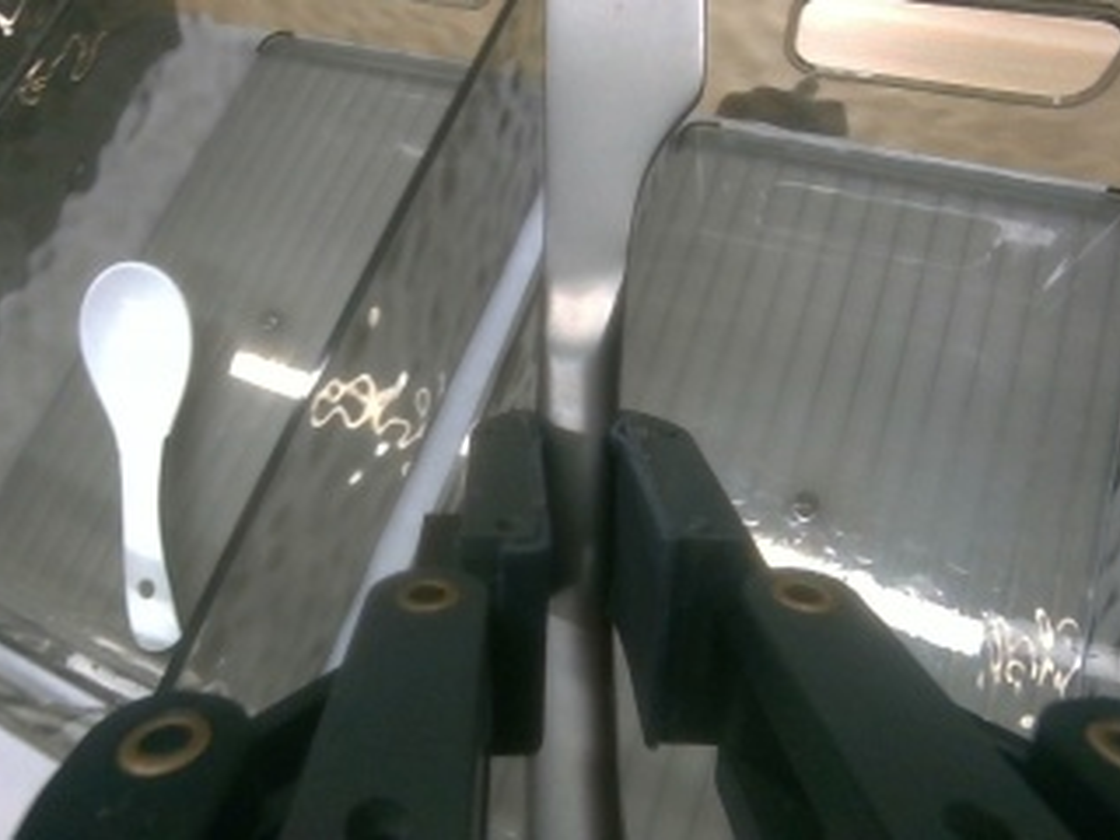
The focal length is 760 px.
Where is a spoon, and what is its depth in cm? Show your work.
Position in the image: (134, 309)
Endpoints: (136, 264), (136, 642)
Size in pixels = 642 - 264 = 378 px
Real size: about 13.0 cm
Depth = focal length * real size / size in pixels = 760 * 13.0 / 378 = 26.1 cm
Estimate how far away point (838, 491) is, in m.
0.222
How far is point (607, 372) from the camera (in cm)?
8.3
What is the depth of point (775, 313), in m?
0.244
